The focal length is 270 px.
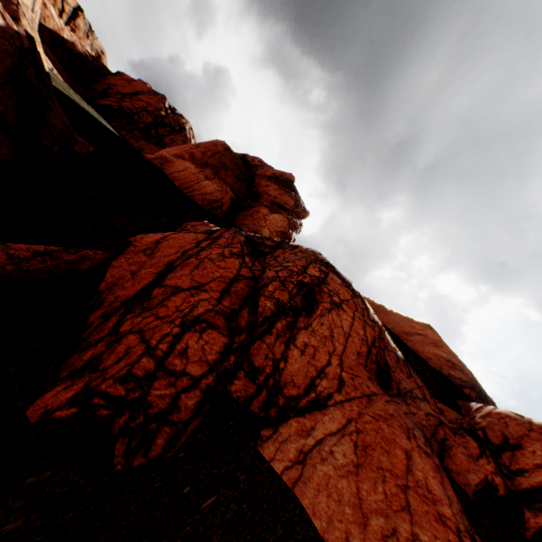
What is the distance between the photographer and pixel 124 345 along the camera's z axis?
3.63 meters

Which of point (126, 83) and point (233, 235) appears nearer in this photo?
point (233, 235)

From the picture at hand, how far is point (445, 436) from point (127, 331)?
17.2ft

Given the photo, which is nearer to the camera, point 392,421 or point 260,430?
point 260,430

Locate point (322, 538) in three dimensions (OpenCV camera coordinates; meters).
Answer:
(0.53, 2.75, 2.79)

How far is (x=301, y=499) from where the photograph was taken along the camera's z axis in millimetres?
3016

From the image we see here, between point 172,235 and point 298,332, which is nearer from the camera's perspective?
point 298,332

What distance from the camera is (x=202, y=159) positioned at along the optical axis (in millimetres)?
19594

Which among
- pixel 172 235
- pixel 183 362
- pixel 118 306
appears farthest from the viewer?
pixel 172 235

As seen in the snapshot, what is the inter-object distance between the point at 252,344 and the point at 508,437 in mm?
4541

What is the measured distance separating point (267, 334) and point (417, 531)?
2.79m

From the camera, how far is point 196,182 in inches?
712

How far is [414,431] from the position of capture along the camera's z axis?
4.00m

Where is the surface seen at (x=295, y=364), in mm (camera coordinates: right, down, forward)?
(366, 1420, 4113)

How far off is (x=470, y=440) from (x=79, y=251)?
8065 millimetres

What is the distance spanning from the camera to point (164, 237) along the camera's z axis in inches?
252

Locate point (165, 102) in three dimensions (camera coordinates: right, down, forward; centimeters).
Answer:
(-1380, -2200, 3547)

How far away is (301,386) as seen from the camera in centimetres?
402

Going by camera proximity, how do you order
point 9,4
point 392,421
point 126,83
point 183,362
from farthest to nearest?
point 126,83, point 9,4, point 392,421, point 183,362

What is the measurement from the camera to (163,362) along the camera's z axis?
133 inches

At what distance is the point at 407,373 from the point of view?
17.6ft

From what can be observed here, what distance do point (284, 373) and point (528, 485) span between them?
386cm

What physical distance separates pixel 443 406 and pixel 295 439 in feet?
11.4
